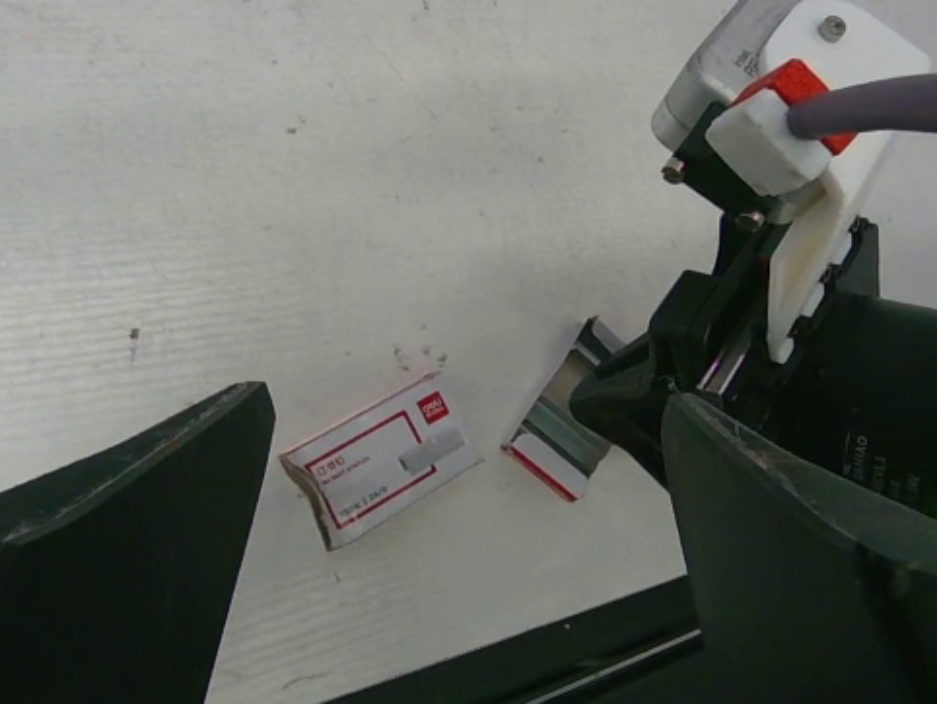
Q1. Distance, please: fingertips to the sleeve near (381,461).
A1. 14 centimeters.

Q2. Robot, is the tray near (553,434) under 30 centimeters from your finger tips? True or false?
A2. True.

